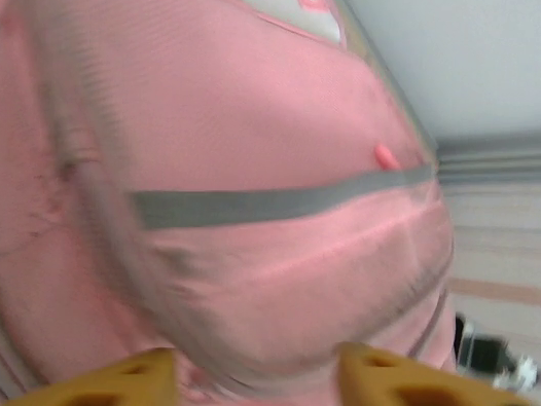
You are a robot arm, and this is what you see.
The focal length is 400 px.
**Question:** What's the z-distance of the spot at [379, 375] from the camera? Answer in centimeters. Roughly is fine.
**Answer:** 7 cm.

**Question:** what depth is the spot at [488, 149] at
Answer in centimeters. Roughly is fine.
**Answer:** 84 cm.

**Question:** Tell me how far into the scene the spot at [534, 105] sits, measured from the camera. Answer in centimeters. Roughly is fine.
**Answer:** 72 cm.

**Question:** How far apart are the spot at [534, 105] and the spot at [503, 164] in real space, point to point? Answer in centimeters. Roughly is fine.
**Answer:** 13 cm.

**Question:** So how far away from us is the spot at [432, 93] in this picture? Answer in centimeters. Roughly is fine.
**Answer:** 76 cm.

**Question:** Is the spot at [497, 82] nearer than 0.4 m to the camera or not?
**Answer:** No.

